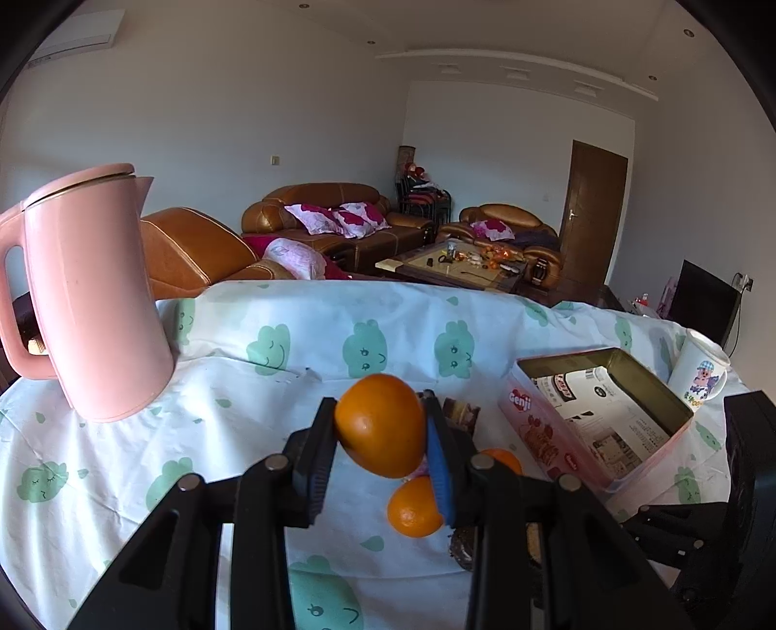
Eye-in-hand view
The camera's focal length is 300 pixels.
**I'm wondering whether the orange at (378, 416) is less wide than 0.01 m.**
Nope

**Which is farther out, the orange at (378, 416) or the pink kettle?**
The pink kettle

